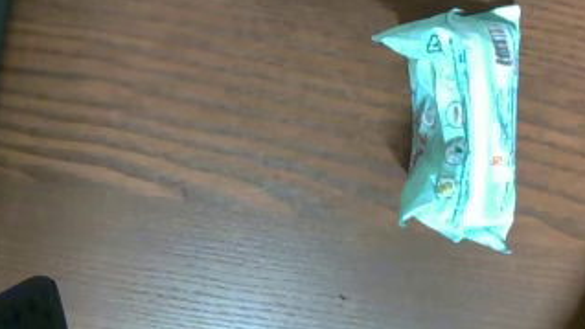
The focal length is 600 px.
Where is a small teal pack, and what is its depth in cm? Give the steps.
Pixel: (458, 46)
Edge pixels: (447, 13), (447, 236)
Span in the image = 236 − 13 = 223 px
Physical span ≈ 10.7 cm
Depth = focal length × physical span ÷ span in the image = 600 × 10.7 ÷ 223 = 28.8 cm
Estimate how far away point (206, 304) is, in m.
0.309
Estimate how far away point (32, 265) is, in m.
0.305
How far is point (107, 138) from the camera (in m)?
0.311
